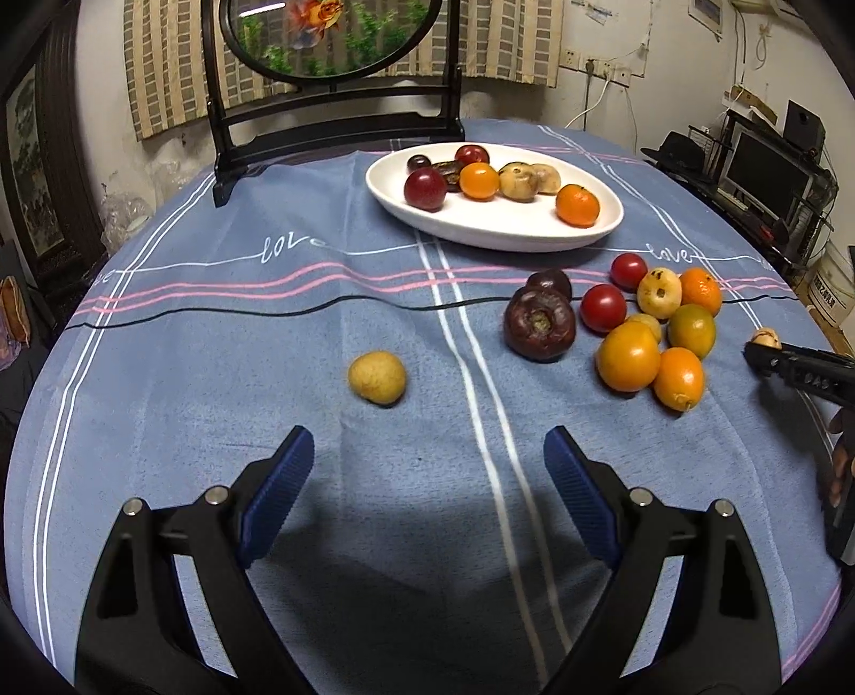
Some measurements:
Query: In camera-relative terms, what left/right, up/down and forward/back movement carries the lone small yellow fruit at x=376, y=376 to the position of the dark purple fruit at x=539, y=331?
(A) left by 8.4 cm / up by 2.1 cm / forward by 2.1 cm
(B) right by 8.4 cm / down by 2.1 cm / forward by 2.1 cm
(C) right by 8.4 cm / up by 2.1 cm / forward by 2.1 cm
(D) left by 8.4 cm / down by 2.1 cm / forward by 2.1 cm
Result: (C) right by 8.4 cm / up by 2.1 cm / forward by 2.1 cm
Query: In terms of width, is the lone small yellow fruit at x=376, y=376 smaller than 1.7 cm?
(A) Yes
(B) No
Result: (B) No
